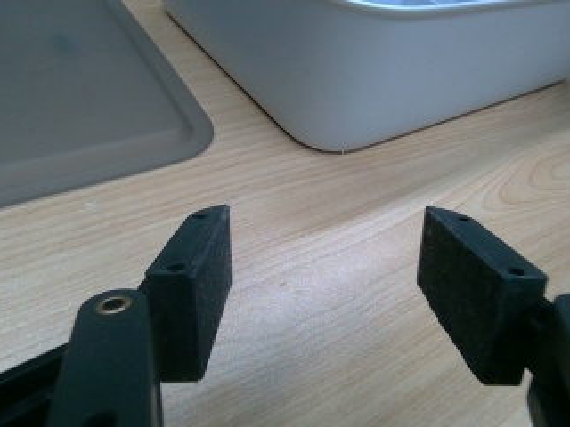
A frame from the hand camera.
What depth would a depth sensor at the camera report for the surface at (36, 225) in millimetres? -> 149 millimeters
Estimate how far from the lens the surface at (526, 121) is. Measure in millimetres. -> 270 millimeters
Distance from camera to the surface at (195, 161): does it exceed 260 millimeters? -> nope
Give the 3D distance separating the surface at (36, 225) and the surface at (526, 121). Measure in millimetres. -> 301 millimeters
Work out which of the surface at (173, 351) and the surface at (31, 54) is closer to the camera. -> the surface at (173, 351)
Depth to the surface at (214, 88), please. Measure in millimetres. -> 237 millimeters
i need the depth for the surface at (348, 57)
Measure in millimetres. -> 166 millimeters
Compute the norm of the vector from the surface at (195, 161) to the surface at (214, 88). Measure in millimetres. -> 70 millimeters
